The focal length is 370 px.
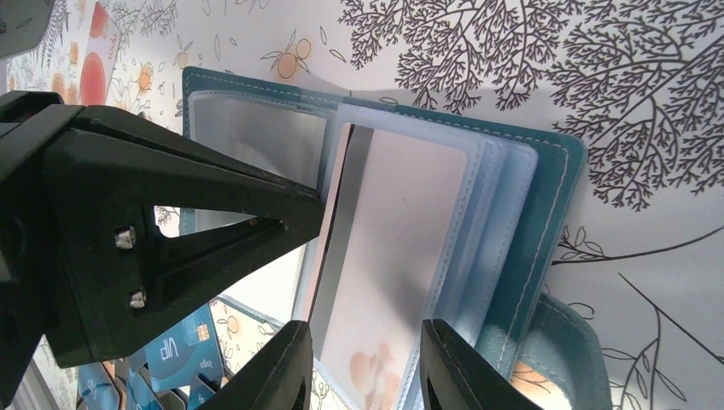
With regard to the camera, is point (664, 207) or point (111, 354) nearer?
point (664, 207)

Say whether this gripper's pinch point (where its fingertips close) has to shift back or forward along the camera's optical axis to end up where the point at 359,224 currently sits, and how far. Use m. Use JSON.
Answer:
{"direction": "forward", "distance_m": 0.022}

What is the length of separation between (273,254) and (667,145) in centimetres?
11.7

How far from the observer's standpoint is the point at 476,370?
6.4 centimetres

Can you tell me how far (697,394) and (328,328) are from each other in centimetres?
9.9

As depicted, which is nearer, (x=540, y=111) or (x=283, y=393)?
(x=283, y=393)

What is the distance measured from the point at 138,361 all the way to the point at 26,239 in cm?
22.1

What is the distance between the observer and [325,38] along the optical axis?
0.142m

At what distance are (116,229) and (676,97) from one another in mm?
139

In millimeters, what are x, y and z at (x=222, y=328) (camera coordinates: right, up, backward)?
(-76, -64, -195)

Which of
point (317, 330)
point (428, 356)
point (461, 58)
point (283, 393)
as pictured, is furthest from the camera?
point (317, 330)

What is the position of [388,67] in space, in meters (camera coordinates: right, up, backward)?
(0.009, 0.048, -0.126)

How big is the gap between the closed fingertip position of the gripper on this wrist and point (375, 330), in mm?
19

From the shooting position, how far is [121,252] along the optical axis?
0.320 feet

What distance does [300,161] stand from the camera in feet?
0.468

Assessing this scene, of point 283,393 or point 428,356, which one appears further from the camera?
point 428,356

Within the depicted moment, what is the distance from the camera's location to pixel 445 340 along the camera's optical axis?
0.257ft

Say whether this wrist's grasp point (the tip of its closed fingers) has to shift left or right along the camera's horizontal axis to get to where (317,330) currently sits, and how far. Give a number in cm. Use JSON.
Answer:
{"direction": "left", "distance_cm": 1.9}

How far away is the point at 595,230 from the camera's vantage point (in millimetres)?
92

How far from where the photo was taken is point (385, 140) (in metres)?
0.110

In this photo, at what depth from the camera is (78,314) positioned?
0.322 ft

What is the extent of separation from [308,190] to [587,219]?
0.090 metres

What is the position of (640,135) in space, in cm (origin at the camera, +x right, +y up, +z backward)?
(6.6, 1.7, -8.6)

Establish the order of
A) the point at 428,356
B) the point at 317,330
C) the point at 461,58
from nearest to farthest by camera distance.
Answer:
the point at 428,356, the point at 461,58, the point at 317,330

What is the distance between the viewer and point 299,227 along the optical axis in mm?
132

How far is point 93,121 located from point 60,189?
31mm

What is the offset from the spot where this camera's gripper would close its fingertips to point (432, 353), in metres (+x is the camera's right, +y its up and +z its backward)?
(0.014, 0.001, 0.011)
